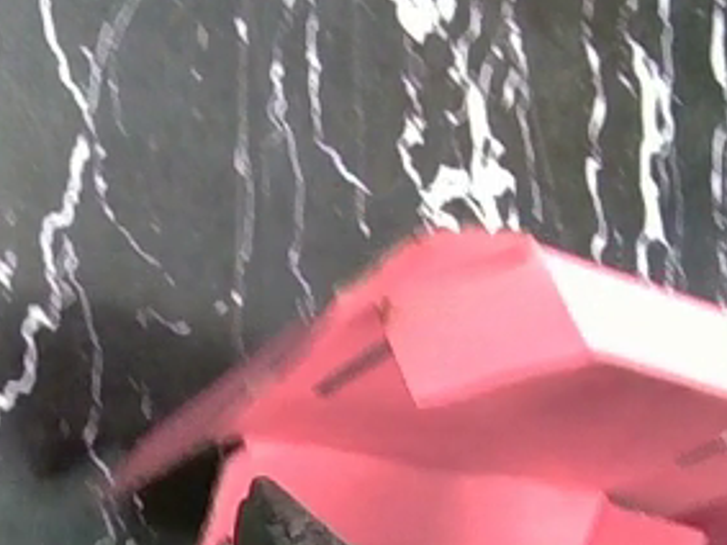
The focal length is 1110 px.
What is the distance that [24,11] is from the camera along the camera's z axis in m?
0.203

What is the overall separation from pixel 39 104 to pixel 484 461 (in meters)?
0.134

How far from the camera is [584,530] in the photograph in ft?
0.997

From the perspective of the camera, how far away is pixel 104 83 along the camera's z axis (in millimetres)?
218

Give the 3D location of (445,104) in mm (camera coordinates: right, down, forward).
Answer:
(19, -44, 309)

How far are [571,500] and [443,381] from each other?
0.415 ft

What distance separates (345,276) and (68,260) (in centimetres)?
8.3

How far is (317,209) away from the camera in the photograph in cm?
26.7

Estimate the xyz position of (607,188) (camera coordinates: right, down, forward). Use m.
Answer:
(0.073, -0.025, 0.377)

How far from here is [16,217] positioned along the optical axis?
0.199 m

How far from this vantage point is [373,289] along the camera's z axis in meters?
0.188

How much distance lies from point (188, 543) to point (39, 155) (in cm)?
8.7

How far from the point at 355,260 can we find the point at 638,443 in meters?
0.075

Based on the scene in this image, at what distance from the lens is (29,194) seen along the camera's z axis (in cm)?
20.2

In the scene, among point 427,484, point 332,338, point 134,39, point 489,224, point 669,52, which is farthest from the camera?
point 669,52

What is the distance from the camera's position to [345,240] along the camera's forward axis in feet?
0.900

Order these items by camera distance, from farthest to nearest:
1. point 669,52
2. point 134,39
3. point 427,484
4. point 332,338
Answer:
point 669,52
point 427,484
point 134,39
point 332,338

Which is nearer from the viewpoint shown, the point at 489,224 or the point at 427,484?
the point at 427,484

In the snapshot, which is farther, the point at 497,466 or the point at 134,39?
the point at 497,466

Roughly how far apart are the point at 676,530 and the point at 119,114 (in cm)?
18.6

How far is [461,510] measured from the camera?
0.918 ft

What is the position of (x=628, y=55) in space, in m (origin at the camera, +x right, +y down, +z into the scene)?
(0.081, -0.069, 0.391)

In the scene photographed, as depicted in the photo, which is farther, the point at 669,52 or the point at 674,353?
the point at 669,52
